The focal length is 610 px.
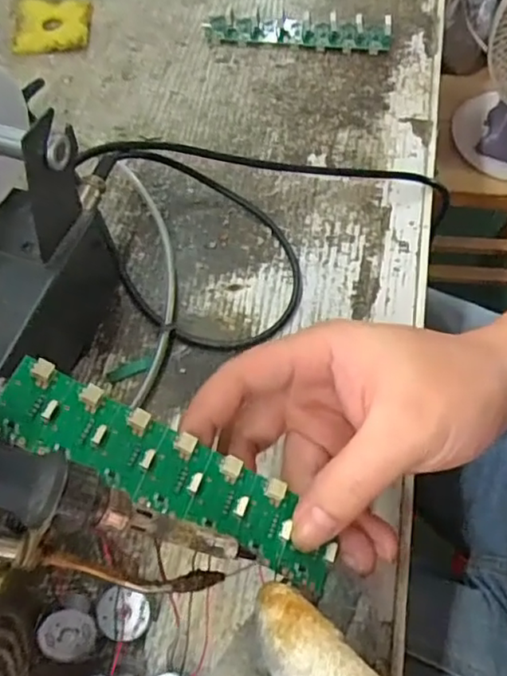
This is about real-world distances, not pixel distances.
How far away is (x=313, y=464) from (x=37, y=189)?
0.173 m

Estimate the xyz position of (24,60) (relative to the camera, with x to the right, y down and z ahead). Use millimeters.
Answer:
(-170, -205, 441)

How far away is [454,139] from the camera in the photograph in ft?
2.720

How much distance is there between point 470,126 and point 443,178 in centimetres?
8.5

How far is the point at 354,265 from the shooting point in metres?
0.368

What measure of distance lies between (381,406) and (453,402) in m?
0.028

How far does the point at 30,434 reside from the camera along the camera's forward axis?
8.54 inches

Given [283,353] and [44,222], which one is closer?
[283,353]

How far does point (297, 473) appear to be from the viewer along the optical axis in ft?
0.873

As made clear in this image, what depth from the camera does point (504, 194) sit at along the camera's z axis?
0.793 m

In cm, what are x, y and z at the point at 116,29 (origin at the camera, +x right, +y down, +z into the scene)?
(-10.4, -23.5, 45.4)

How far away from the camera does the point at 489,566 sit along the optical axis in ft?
1.468

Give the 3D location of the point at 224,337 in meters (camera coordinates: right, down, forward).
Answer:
(-0.017, 0.000, 0.344)

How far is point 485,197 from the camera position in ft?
2.617

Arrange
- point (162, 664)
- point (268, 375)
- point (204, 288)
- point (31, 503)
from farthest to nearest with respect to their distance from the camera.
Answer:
point (204, 288)
point (162, 664)
point (268, 375)
point (31, 503)

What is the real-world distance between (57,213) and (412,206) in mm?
222

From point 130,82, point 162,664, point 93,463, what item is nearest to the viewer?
point 93,463

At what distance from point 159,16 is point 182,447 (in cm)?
37.6

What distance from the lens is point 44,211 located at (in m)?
0.274

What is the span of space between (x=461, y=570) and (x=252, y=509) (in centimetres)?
33.0

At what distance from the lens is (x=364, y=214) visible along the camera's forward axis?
383 millimetres

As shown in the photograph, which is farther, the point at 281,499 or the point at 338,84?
the point at 338,84

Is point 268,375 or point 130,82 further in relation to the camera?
point 130,82
